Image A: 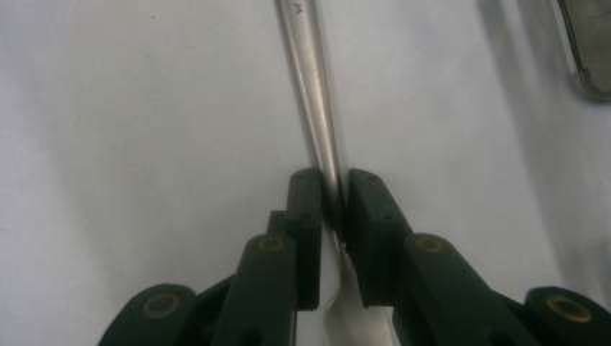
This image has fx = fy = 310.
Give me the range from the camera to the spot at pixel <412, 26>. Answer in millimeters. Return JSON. {"answer_mm": 104}
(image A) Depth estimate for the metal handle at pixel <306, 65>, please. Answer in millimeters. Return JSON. {"answer_mm": 95}
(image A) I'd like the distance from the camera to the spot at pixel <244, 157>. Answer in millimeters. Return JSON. {"answer_mm": 108}
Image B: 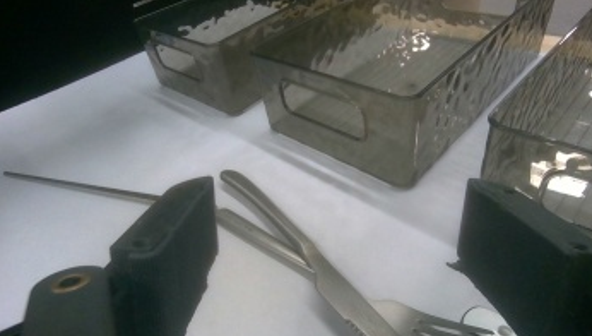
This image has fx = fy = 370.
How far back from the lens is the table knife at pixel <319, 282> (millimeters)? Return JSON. {"answer_mm": 209}
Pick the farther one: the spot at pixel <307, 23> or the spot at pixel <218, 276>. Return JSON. {"answer": "spot at pixel <307, 23>"}
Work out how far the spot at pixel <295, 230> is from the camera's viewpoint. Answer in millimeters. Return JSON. {"answer_mm": 248}
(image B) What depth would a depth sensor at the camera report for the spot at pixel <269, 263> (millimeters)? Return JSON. {"answer_mm": 237}
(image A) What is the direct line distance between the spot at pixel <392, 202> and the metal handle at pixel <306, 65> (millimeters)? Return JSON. {"answer_mm": 48}
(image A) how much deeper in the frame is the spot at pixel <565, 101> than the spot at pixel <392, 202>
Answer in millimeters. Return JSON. {"answer_mm": 28}
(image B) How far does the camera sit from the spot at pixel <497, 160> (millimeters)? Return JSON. {"answer_mm": 196}
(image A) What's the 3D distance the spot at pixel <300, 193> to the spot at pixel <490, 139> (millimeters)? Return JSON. {"answer_mm": 72}
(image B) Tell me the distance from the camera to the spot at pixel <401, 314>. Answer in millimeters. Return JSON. {"answer_mm": 193}
